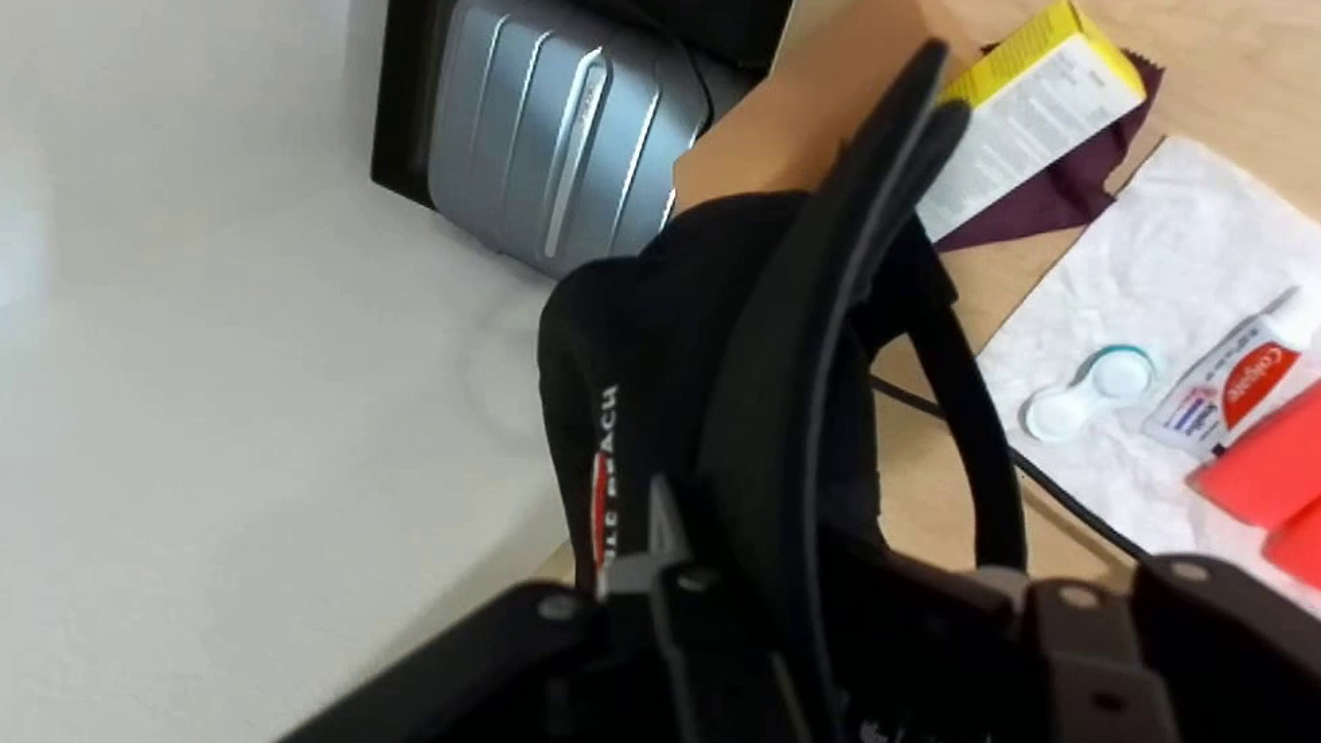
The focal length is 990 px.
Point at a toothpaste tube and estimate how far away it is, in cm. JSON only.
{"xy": [1240, 370], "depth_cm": 47.6}
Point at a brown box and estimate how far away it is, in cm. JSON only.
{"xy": [768, 146], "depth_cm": 50.8}
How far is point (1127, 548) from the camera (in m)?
0.542
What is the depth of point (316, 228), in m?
1.396
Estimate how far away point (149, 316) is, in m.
1.129
